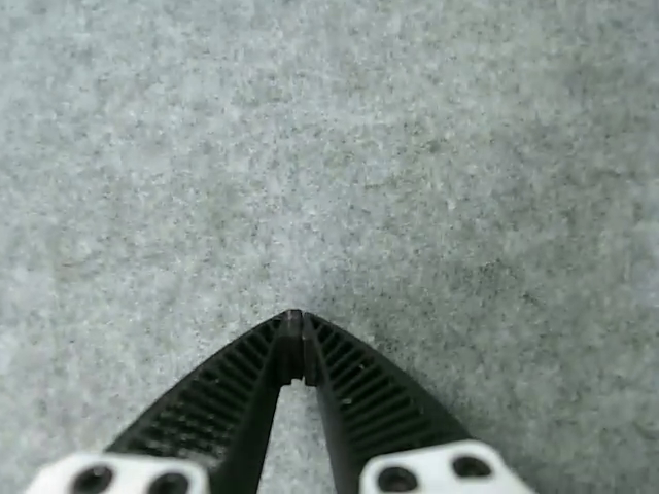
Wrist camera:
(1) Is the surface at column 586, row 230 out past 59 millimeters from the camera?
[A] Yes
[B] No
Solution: A
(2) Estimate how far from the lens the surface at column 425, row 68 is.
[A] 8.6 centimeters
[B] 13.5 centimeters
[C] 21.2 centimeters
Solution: B
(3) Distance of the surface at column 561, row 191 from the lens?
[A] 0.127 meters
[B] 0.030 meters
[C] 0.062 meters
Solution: A
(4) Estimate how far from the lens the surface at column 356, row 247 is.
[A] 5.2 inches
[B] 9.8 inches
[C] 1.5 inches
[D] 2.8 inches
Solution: A
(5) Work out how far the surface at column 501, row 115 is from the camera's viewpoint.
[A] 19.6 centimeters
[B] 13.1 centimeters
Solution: B
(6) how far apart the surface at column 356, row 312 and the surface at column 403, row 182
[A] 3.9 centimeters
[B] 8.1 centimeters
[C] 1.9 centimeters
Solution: A
